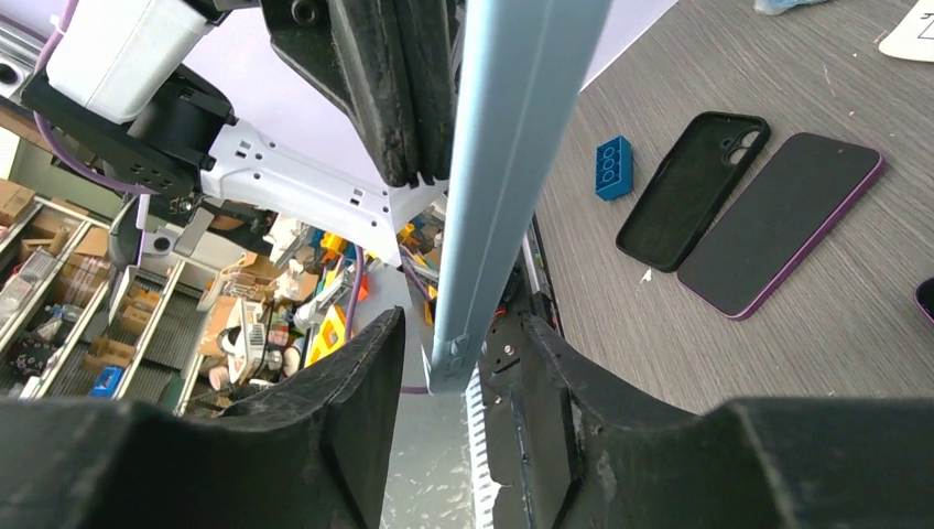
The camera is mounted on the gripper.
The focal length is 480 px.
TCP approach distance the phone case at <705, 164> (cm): 25.6
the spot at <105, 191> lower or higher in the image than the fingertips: higher
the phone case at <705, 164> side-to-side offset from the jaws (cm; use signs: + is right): 21.2
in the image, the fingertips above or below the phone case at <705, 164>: below
